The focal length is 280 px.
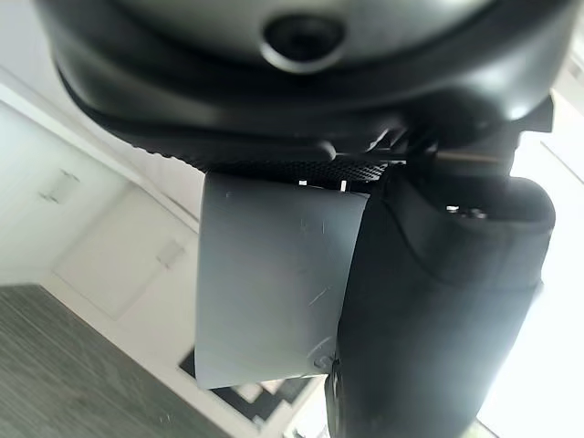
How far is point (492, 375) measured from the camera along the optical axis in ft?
0.211

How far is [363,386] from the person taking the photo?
77 millimetres

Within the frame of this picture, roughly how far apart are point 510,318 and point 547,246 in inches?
0.66

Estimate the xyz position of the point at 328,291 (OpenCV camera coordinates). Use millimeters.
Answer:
(8, 20, 90)

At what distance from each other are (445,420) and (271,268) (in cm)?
6.1

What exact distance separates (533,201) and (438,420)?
0.056 meters

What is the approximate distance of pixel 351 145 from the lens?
61 mm

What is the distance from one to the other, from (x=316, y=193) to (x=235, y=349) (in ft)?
0.188

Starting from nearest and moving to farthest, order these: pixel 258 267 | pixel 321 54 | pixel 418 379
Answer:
pixel 321 54
pixel 418 379
pixel 258 267

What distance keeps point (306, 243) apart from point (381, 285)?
3.0cm

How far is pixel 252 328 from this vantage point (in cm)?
8.8

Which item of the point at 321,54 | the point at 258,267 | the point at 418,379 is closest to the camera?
the point at 321,54

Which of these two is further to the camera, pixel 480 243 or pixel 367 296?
pixel 367 296

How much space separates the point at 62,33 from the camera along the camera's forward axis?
0.141 feet

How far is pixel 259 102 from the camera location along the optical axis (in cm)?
5.0

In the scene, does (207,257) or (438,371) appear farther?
(207,257)

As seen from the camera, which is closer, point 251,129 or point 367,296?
point 251,129

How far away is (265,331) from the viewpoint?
8.9cm

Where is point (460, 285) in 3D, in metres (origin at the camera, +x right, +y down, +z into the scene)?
(0.032, 0.011, 0.057)

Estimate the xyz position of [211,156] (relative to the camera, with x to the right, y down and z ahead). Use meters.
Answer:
(-0.023, -0.018, 0.068)

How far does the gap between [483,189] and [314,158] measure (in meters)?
0.037

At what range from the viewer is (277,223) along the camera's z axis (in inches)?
3.59

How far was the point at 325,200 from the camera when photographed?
9.5 cm
